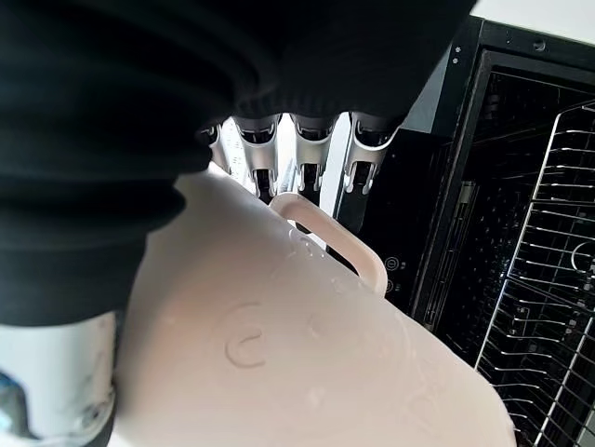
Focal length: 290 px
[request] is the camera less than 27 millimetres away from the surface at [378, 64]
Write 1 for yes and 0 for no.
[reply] 0
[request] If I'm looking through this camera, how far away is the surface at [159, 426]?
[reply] 67 millimetres
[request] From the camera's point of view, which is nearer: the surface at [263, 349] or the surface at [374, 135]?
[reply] the surface at [263, 349]
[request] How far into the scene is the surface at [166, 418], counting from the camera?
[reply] 67 millimetres
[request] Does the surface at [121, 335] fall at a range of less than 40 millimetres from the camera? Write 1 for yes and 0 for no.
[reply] 0
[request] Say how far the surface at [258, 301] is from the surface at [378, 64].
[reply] 62 millimetres
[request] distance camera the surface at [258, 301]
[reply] 76 millimetres
